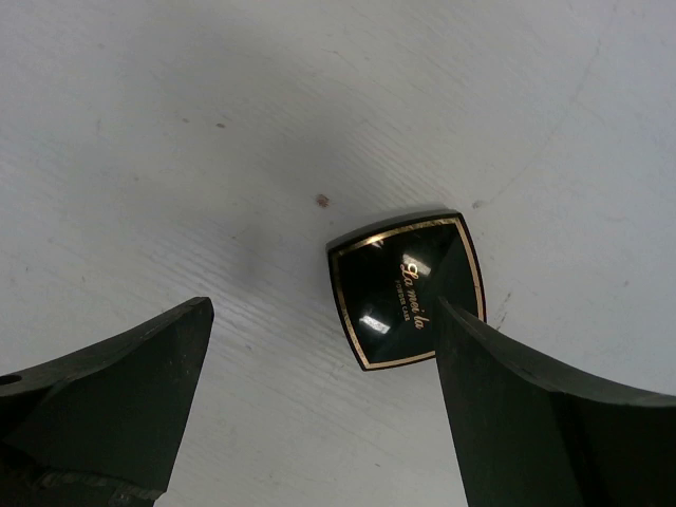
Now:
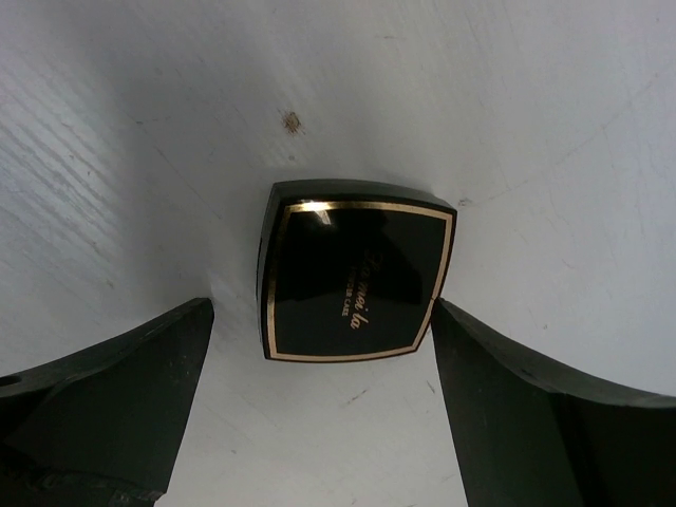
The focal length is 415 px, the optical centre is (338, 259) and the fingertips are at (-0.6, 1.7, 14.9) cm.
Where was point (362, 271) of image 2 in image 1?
[406, 282]
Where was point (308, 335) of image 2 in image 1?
[386, 343]
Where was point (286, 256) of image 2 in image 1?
[346, 288]
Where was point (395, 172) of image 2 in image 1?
[409, 204]
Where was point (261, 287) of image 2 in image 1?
[339, 317]
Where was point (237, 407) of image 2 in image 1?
[363, 422]
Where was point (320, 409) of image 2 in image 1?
[432, 412]
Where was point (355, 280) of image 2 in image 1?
[403, 290]
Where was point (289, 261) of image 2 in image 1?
[350, 291]
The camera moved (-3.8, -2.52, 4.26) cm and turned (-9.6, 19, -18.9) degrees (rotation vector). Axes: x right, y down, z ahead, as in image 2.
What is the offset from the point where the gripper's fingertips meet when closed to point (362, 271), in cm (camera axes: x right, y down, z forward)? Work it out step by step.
In image 1: (406, 282)
Lens distortion: small
Corrected for the turn = (406, 282) rotated by (9.6, -19, 18.9) degrees = (270, 211)
Parallax in x = 270 - 362 = -92 px
Pixels from centre = 270 - 338 = -68 px
Depth = (focal length * move right - pixels from centre * move ahead) / parallax = (415 * (-3.8) - (-68) * 4.26) / (-92) = (-1577 - (-289.68)) / (-92) = -1287.32 / (-92) = 14.0 cm
Right of the camera = (x - centre x) * depth / focal length = (362 - 338) * 14.0 / 415 = 0.8 cm
Down from the camera = (y - centre y) * depth / focal length = (271 - 259) * 14.0 / 415 = 0.4 cm
Offset = (right, down, depth) - fingertips = (0.8, 0.4, 14.0) - (-0.6, 1.7, 14.9) = (1.4, -1.3, -0.9) cm
Between the fingers? maybe
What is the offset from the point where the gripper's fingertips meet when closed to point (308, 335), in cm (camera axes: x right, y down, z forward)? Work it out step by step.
In image 1: (386, 343)
Lens distortion: small
Corrected for the turn = (386, 343) rotated by (9.6, -19, 18.9) degrees = (231, 262)
Parallax in x = 231 - 308 = -77 px
Pixels from centre = 231 - 338 = -107 px
Depth = (focal length * move right - pixels from centre * move ahead) / parallax = (415 * (-3.8) - (-107) * 4.26) / (-77) = (-1577 - (-455.82)) / (-77) = -1121.18 / (-77) = 14.6 cm
Right of the camera = (x - centre x) * depth / focal length = (308 - 338) * 14.6 / 415 = -1.1 cm
Down from the camera = (y - centre y) * depth / focal length = (335 - 259) * 14.6 / 415 = 2.7 cm
Offset = (right, down, depth) - fingertips = (-1.1, 2.7, 14.6) - (-0.6, 1.7, 14.9) = (-0.5, 1.0, -0.3) cm
Between the fingers? yes
